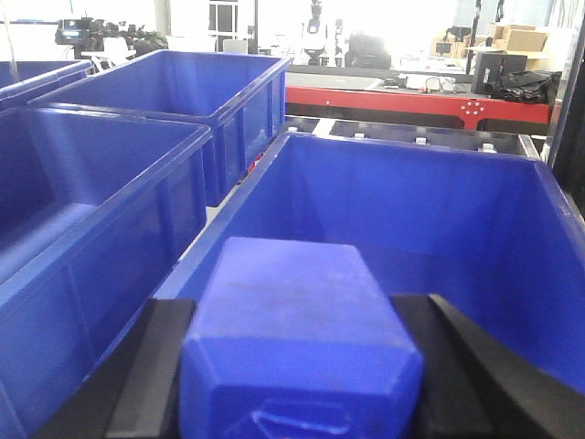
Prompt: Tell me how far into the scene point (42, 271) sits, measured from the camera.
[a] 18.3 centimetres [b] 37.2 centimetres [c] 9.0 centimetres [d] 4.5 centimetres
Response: b

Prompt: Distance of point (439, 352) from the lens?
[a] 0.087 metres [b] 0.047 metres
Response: a

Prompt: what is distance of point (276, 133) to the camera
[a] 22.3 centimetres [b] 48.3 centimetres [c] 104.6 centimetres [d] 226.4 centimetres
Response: c

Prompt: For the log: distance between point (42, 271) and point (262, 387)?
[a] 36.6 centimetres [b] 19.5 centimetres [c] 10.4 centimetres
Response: a

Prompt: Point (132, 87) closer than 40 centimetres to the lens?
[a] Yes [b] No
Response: b

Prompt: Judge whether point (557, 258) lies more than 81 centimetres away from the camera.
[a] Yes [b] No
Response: b

